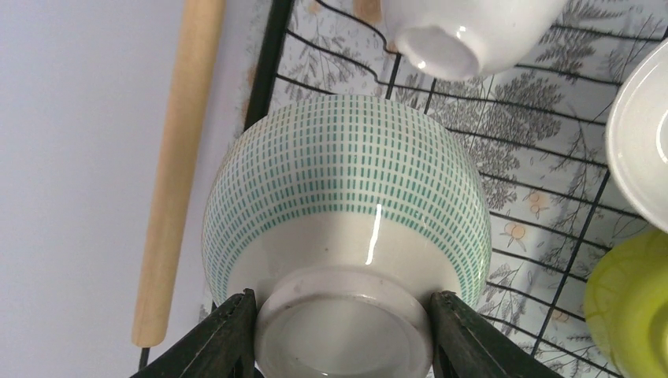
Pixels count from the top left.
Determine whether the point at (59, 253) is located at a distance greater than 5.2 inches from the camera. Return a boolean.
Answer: True
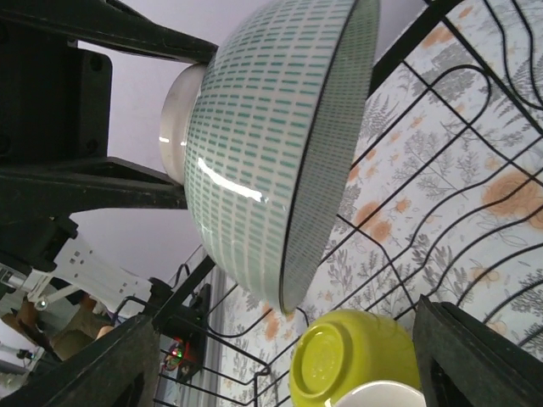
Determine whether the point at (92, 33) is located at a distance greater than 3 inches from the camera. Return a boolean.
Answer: True
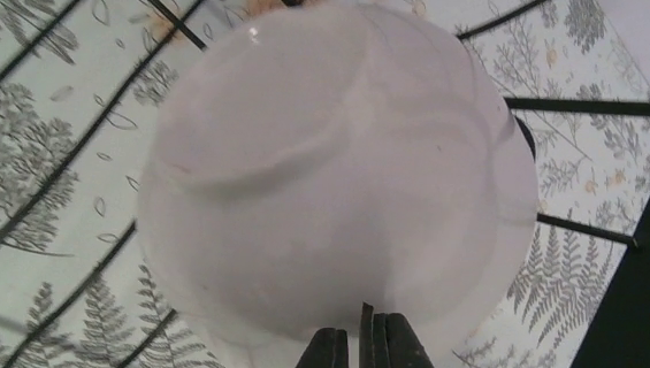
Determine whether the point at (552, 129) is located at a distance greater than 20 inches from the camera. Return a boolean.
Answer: False
